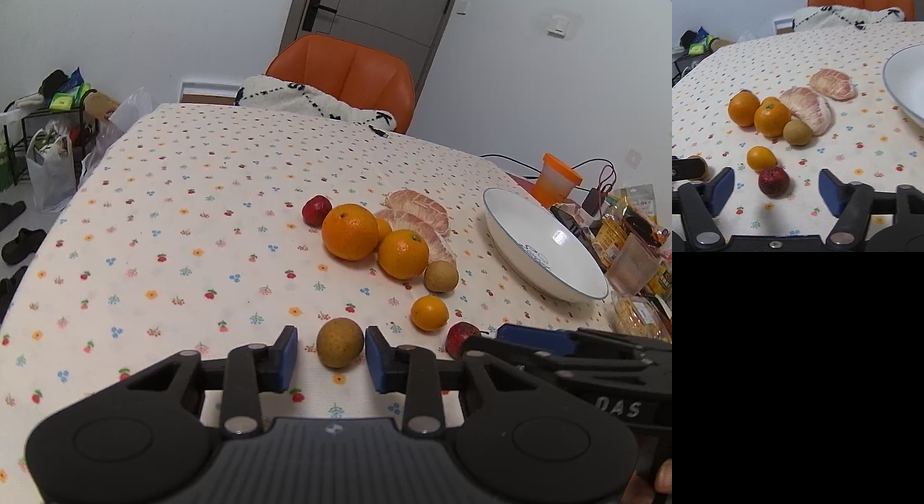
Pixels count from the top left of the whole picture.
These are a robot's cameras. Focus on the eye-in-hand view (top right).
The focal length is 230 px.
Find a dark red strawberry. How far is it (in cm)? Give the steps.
Location: (773, 182)
Edges: (768, 167), (780, 197)
Size in pixels = sqrt((780 - 768)**2 + (197 - 167)**2) = 32 px
Real size ~ 2.7 cm
Distance = focal length * real size / size in pixels = 230 * 2.7 / 32 = 19.4 cm
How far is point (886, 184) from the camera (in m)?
0.165
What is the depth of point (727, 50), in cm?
59.4
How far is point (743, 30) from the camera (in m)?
1.843
